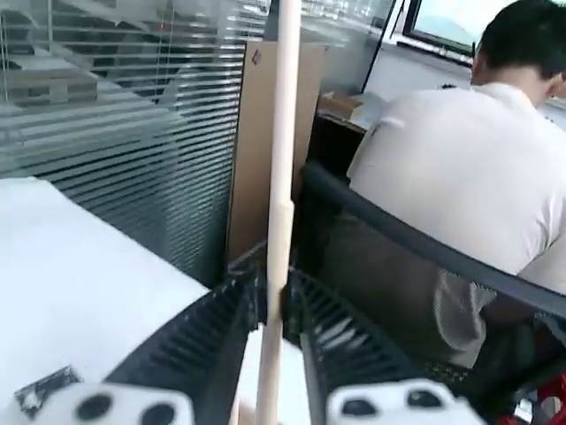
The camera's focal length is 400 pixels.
(1) camera to the held chopstick @ (283, 133) distance pls
[a] 255mm
[b] 121mm
[c] 1119mm
[d] 534mm
Solution: b
(2) The point at (131, 65) — depth?
[a] 1271mm
[b] 846mm
Solution: b
(3) Compute the depth of the point at (394, 71) in camera coordinates.
[a] 1220mm
[b] 2257mm
[c] 356mm
[d] 659mm
Solution: b
(4) i need the depth for the point at (406, 145)
[a] 746mm
[b] 1156mm
Solution: a
